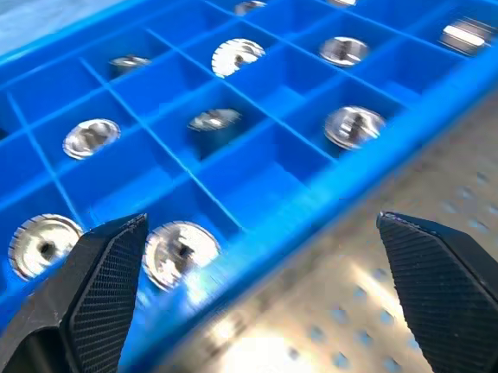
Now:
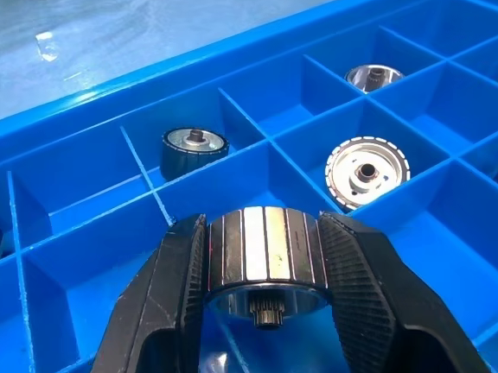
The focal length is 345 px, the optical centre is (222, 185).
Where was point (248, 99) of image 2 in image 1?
[164, 32]
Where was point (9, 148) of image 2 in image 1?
[8, 70]
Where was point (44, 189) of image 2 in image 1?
[33, 101]
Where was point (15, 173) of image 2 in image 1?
[13, 88]
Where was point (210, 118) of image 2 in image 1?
[139, 46]
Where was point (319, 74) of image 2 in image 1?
[208, 8]
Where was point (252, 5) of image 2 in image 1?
out of view
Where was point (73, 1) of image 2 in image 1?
out of view
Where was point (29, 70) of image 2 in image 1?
out of view
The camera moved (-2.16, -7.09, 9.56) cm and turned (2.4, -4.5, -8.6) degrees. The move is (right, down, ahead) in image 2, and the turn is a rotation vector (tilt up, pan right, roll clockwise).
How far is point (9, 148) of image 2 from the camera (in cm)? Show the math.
In image 1: (8, 70)
Lens distortion: small
Without the rotation = (8, 70) rotated by (-2.4, 4.5, 8.6) degrees = (64, 63)
Disparity in y = 63 - 148 = -85 px
Pixels from centre = 63 - 185 = -122 px
Depth = (focal length * move down - pixels from centre * move ahead) / disparity = (345 * (-7.09) - (-122) * 9.56) / (-85) = (-2446.05 - (-1166.32)) / (-85) = -1279.73 / (-85) = 15.1 cm
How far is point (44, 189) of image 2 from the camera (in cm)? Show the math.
In image 1: (33, 101)
Lens distortion: small
Without the rotation = (33, 101) rotated by (-2.4, 4.5, 8.6) degrees = (81, 95)
Disparity in y = 95 - 189 = -94 px
Pixels from centre = 95 - 185 = -90 px
Depth = (focal length * move down - pixels from centre * move ahead) / disparity = (345 * (-7.09) - (-90) * 9.56) / (-94) = (-2446.05 - (-860.4)) / (-94) = -1585.65 / (-94) = 16.9 cm
